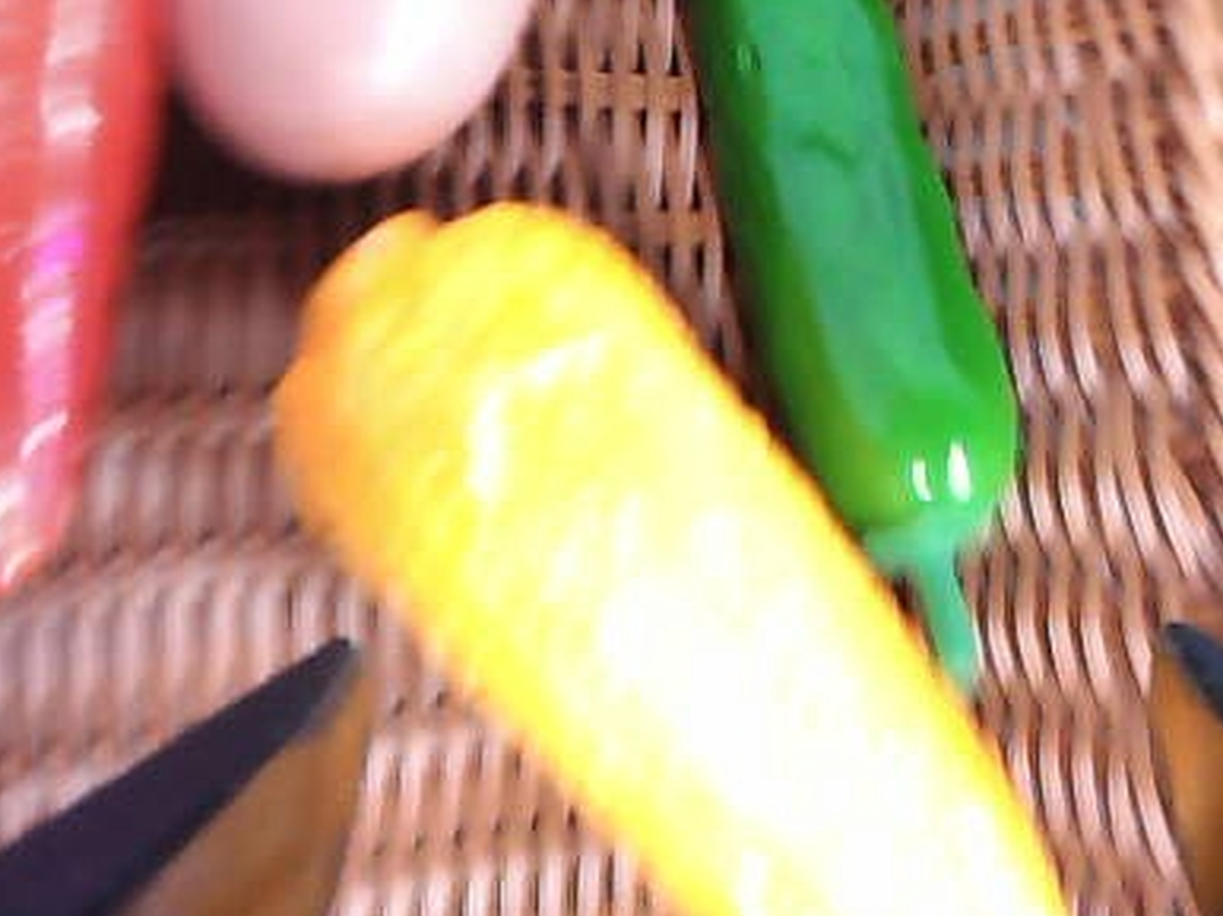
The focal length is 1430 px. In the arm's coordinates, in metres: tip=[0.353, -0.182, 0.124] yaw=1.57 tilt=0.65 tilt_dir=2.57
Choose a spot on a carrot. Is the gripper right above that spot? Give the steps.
Carrot: pixel (14, 42)
Where the gripper would land: (639, 651)
Offset right in the image: about -0.067 m
Offset up in the image: about 0.065 m
Image right, in the arm's axes = (cos(yaw), sin(yaw)) = (cos(1.57), sin(1.57)) = (0.001, 1.000)
Image up, in the arm's axes = (-sin(yaw), cos(yaw)) = (-1.000, 0.001)
Move = offset right * image right + offset up * image up = -0.067 * (0.001, 1.000) + 0.065 * (-1.000, 0.001) = (-0.065, -0.067) m
Target = tip + move = (0.353, -0.182) + (-0.065, -0.067) = (0.288, -0.249) m
Length of the move = sqrt((-0.065)^2 + (-0.067)^2) = 0.093 m
Lined up (within 0.02 m)? 0.093 >= 0.02, so no
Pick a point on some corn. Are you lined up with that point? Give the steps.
Corn: pixel (679, 629)
Where the gripper would land: (639, 651)
Offset right in the image: about 0.005 m
Offset up in the image: about 0.002 m
Image right, in the arm's axes = (cos(yaw), sin(yaw)) = (cos(1.57), sin(1.57)) = (0.001, 1.000)
Image up, in the arm's axes = (-sin(yaw), cos(yaw)) = (-1.000, 0.001)
Move = offset right * image right + offset up * image up = 0.005 * (0.001, 1.000) + 0.002 * (-1.000, 0.001) = (-0.002, 0.005) m
Target = tip + move = (0.353, -0.182) + (-0.002, 0.005) = (0.351, -0.177) m
Length of the move = sqrt((-0.002)^2 + 0.005^2) = 0.005 m
Lined up (within 0.02 m)? 0.005 < 0.02, so yes
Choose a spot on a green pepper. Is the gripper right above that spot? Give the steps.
Green pepper: pixel (841, 169)
Where the gripper would land: (639, 651)
Offset right in the image: about 0.031 m
Offset up in the image: about 0.062 m
Image right, in the arm's axes = (cos(yaw), sin(yaw)) = (cos(1.57), sin(1.57)) = (0.001, 1.000)
Image up, in the arm's axes = (-sin(yaw), cos(yaw)) = (-1.000, 0.001)
Move = offset right * image right + offset up * image up = 0.031 * (0.001, 1.000) + 0.062 * (-1.000, 0.001) = (-0.062, 0.031) m
Target = tip + move = (0.353, -0.182) + (-0.062, 0.031) = (0.291, -0.151) m
Length of the move = sqrt((-0.062)^2 + 0.031^2) = 0.069 m
Lined up (within 0.02 m)? 0.069 >= 0.02, so no
